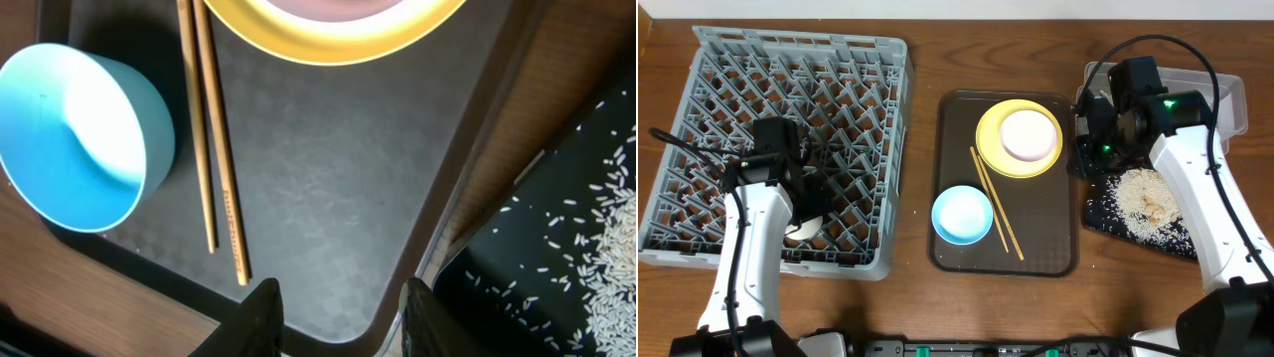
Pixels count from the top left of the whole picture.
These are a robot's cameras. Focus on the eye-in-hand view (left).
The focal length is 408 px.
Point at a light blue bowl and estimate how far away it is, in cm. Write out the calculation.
Position in the image: (78, 135)
Edges: (17, 191), (134, 69)
Span in the image = √((134 − 17)² + (191 − 69)²) = 169 px
True span ≈ 11.6 cm
Depth = focal length × true span / span in the image = 408 × 11.6 / 169 = 28.0 cm
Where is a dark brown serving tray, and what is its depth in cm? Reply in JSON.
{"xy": [341, 192], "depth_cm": 26.2}
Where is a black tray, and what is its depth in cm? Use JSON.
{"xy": [530, 267], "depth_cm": 24.4}
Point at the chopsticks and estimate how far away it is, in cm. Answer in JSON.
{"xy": [217, 129], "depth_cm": 26.8}
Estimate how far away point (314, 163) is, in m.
0.262
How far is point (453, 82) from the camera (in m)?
0.228
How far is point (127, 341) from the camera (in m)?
0.355
